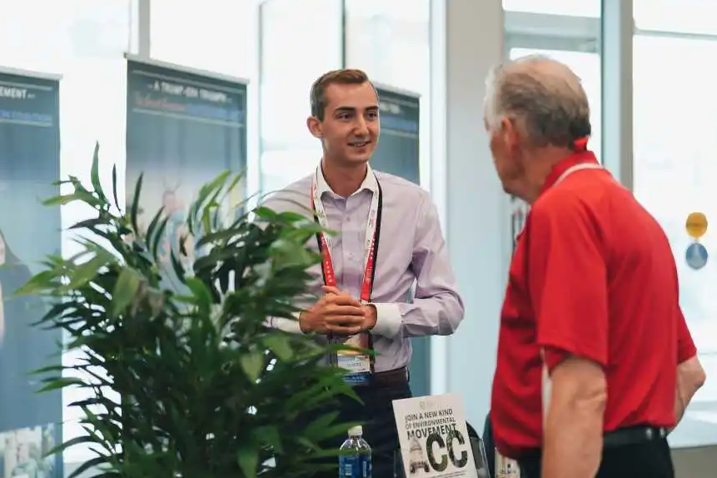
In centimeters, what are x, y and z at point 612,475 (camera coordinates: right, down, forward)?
(43, 40, 167)

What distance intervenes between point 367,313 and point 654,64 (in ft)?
12.3

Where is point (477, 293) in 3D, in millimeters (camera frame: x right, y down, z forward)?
(634, 290, 5303)

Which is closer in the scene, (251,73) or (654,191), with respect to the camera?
(654,191)

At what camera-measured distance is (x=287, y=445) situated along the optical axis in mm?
1794

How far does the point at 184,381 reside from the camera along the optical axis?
1.71 m

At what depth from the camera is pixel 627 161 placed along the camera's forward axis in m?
5.64

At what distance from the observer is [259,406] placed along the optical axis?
1.76 metres

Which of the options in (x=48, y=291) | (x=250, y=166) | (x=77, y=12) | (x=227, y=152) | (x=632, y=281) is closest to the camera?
(x=632, y=281)

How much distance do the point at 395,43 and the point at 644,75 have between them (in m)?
1.45

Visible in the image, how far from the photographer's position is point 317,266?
2.85 metres

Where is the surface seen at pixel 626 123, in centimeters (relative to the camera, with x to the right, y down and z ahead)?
(152, -65, 564)

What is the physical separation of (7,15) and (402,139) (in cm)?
203

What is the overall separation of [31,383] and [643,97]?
3.86 m

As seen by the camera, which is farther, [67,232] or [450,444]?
[67,232]

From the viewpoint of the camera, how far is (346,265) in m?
2.86

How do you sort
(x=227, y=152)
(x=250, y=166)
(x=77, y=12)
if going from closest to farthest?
(x=227, y=152) → (x=77, y=12) → (x=250, y=166)

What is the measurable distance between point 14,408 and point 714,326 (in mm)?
4097

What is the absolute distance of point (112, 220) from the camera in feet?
6.09

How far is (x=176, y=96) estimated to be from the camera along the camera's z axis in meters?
3.99

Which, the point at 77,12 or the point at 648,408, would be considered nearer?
the point at 648,408

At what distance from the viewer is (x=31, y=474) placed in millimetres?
3398

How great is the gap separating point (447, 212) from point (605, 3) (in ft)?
5.31
